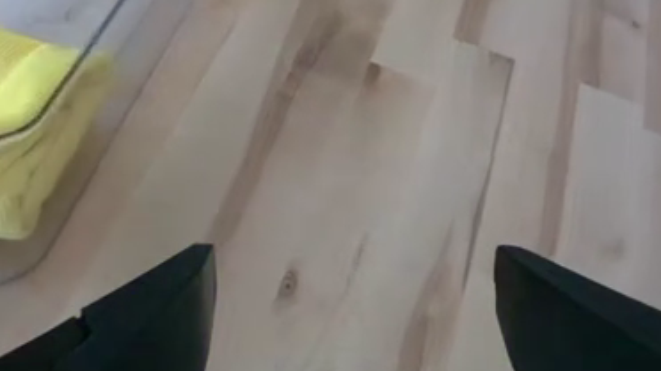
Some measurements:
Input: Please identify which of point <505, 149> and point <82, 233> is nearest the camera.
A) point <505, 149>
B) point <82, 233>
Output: B
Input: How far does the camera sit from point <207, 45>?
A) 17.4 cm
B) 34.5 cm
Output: B
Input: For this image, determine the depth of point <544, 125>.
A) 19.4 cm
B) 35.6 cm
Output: B
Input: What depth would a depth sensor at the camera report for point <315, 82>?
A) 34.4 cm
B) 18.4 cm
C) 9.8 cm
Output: A
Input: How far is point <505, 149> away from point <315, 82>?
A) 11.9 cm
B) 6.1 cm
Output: A
